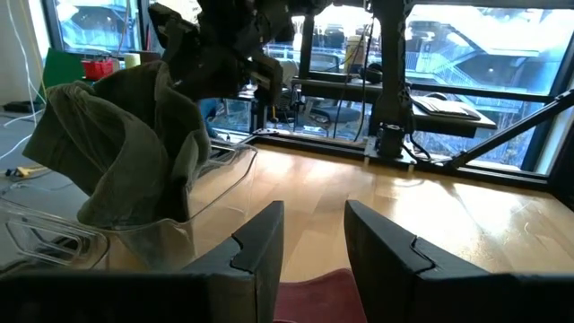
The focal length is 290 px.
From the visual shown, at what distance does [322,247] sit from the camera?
0.41 metres

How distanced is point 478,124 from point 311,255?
0.97 meters

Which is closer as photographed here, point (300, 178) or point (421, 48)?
point (300, 178)

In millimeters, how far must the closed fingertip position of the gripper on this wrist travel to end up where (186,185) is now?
187

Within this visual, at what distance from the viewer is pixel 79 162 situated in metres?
0.31

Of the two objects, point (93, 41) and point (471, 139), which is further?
point (93, 41)

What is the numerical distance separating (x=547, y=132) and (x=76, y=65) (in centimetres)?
457.0

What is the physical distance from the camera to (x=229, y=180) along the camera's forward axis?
1.936 ft

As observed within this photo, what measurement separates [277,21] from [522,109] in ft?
12.03

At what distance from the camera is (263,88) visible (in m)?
0.34

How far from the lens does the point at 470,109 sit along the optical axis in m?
1.21

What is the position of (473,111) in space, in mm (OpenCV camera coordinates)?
(758, -217, 1184)

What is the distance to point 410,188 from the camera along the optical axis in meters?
0.62

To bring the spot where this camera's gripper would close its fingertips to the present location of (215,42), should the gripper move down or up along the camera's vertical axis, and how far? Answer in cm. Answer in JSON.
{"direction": "up", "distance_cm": 15.0}

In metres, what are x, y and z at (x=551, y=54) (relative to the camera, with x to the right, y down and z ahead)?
(2.592, -1.092, 2.850)

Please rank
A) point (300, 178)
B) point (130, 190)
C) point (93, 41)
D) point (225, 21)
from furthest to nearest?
point (93, 41)
point (300, 178)
point (225, 21)
point (130, 190)

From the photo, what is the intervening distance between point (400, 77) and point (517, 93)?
323.6 cm

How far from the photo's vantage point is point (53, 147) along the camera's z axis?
30.6 centimetres

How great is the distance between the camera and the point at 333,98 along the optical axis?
4.065 feet

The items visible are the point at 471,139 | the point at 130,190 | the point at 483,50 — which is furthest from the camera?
the point at 483,50

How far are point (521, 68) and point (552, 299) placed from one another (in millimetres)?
3873

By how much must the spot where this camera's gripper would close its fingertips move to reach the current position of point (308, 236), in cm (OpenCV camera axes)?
(1.9, 8.9, 32.6)

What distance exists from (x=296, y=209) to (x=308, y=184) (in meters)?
0.11

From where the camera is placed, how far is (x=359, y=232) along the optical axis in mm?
89

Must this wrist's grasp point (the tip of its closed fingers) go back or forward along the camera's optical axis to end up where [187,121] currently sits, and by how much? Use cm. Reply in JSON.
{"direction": "forward", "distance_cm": 16.2}

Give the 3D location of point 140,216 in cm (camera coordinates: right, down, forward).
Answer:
(-13.0, 4.5, 25.1)

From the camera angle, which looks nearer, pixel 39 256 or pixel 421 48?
pixel 39 256
